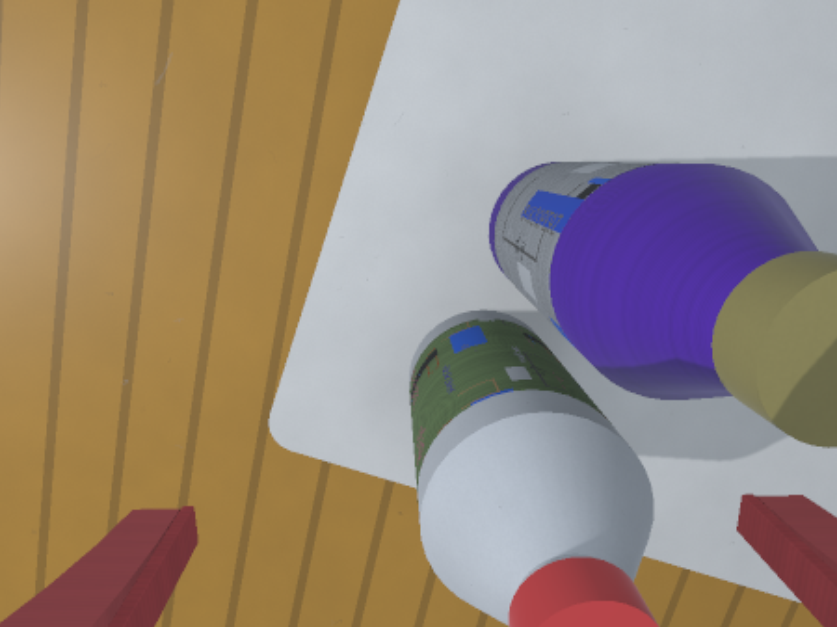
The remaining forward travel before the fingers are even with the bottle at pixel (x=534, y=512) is four centimetres.
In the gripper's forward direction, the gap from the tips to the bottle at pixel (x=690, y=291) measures three centimetres.
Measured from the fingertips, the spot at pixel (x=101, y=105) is twenty-three centimetres away.
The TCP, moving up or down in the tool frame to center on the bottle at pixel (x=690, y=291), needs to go three centimetres up.
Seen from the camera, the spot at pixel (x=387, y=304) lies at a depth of twenty-six centimetres.
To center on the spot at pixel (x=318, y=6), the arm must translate left.
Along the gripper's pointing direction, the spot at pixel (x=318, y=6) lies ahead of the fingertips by eighteen centimetres.
